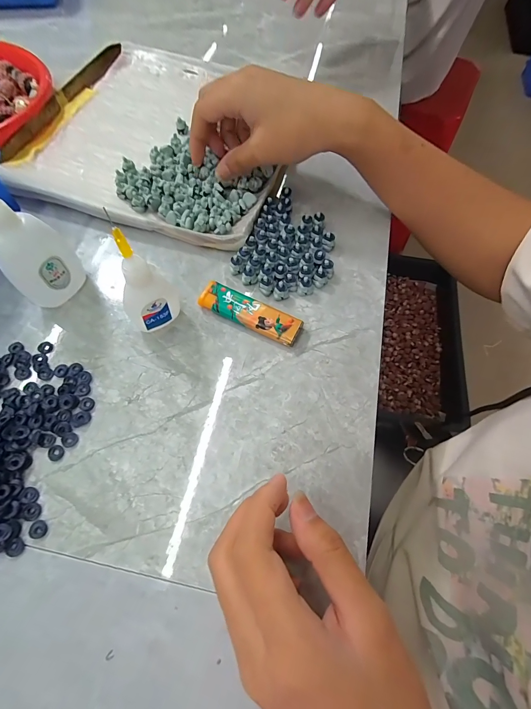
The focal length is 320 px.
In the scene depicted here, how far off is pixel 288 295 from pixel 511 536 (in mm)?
235

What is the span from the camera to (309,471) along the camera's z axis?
203mm

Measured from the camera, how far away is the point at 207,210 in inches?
10.90

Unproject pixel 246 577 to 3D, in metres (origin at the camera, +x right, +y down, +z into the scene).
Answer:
(-0.008, 0.091, 0.131)

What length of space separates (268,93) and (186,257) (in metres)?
0.129

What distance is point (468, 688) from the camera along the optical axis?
0.207 m

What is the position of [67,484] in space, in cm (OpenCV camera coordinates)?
(-11.9, 7.8, 19.3)

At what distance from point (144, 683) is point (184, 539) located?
0.064 meters

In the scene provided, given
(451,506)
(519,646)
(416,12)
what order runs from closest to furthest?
1. (519,646)
2. (451,506)
3. (416,12)

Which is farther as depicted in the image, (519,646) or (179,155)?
(179,155)

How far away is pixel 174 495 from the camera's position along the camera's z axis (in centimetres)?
19.3

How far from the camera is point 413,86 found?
2.712ft

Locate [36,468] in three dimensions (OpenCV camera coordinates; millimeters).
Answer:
(-140, 70, 196)

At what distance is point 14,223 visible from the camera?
0.189m

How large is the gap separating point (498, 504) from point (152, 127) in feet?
1.523

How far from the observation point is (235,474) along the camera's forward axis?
7.88 inches

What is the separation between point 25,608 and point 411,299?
126.1 cm

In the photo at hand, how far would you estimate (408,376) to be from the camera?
105.6 centimetres

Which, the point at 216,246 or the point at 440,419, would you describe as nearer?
the point at 216,246

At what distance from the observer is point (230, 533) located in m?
0.148

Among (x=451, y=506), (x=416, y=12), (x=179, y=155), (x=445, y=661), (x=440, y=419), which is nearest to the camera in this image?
(x=445, y=661)

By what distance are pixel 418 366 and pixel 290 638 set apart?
1084mm

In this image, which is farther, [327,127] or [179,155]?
[179,155]
